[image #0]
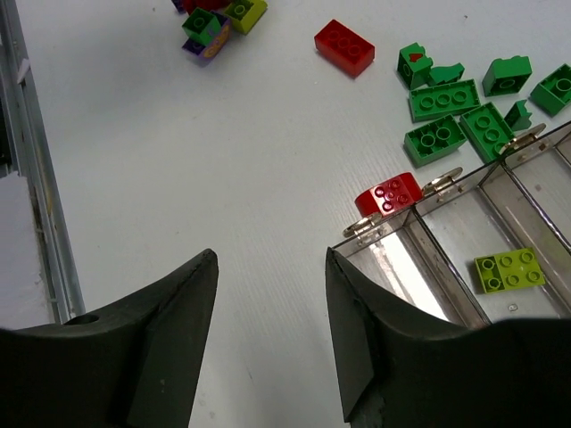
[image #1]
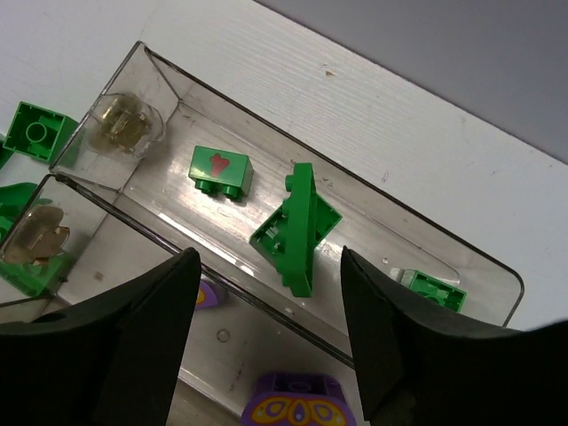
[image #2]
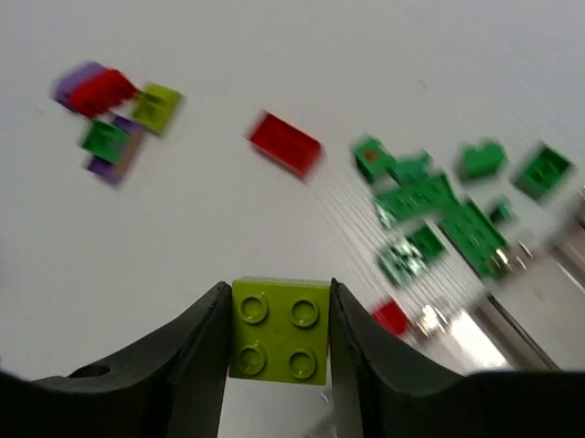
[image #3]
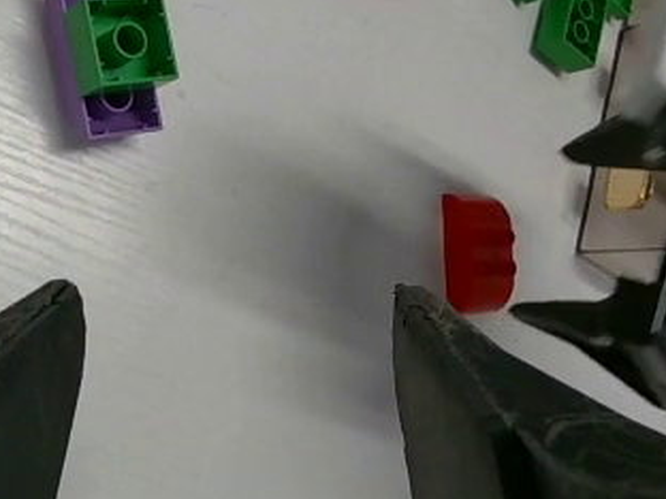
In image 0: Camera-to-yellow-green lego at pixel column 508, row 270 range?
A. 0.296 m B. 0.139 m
A.
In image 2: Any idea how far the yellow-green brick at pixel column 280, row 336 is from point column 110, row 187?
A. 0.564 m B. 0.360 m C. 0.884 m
B.
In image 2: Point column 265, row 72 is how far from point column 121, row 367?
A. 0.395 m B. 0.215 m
A.
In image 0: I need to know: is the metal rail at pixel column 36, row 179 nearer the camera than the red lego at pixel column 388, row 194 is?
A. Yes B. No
B.
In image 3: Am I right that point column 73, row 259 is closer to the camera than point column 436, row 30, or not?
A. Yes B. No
A.
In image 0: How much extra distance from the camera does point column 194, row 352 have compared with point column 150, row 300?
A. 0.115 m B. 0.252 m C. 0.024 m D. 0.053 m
C.
